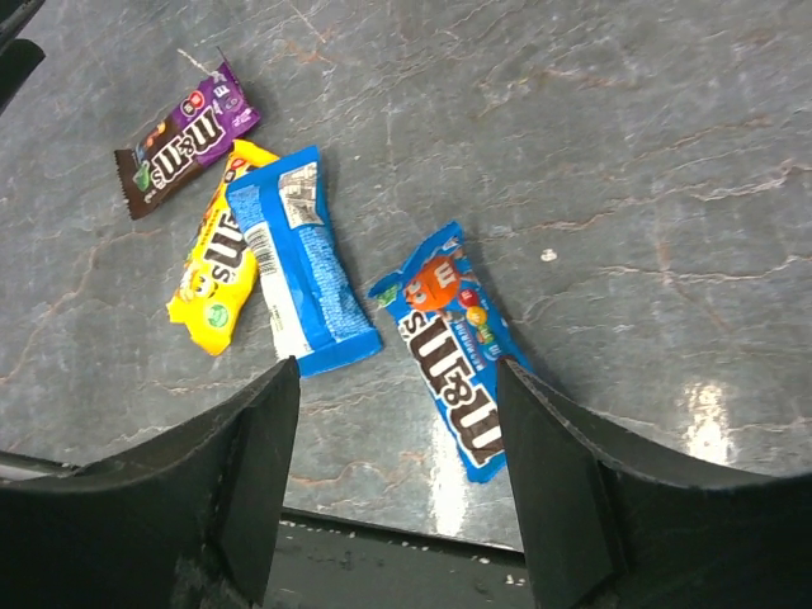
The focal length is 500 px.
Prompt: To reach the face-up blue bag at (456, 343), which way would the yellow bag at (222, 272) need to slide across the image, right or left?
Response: right

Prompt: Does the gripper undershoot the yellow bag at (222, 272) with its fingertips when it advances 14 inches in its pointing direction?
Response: no

